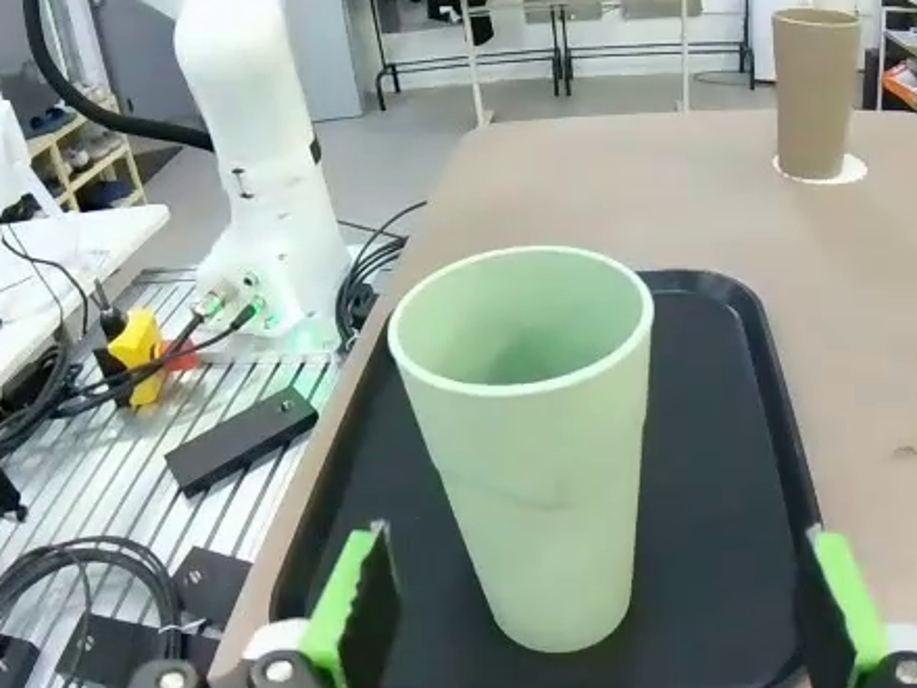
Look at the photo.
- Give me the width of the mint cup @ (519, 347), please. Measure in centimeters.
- ~7.4 cm
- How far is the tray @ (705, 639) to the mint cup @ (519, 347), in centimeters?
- ~15.3 cm
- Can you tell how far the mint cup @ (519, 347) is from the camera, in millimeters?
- ~293 mm
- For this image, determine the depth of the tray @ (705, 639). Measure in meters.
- ~0.306 m
